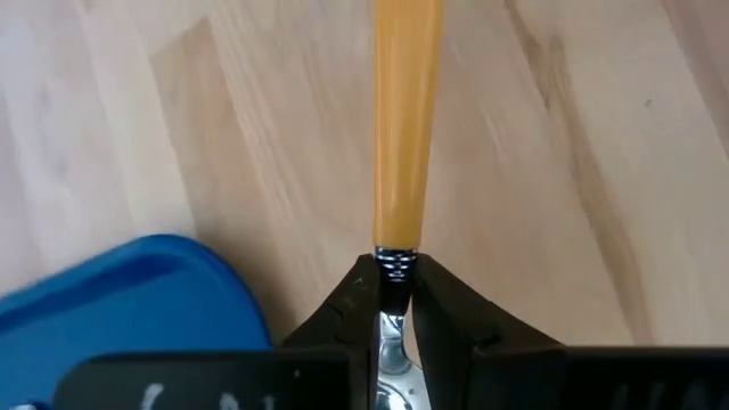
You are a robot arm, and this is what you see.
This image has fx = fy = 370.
The depth of the surface at (639, 32) is 134mm.
The distance of the surface at (201, 346) from the surface at (299, 180) is about 115mm.
Straight-line distance, the surface at (580, 70) to the surface at (485, 21): 43mm.
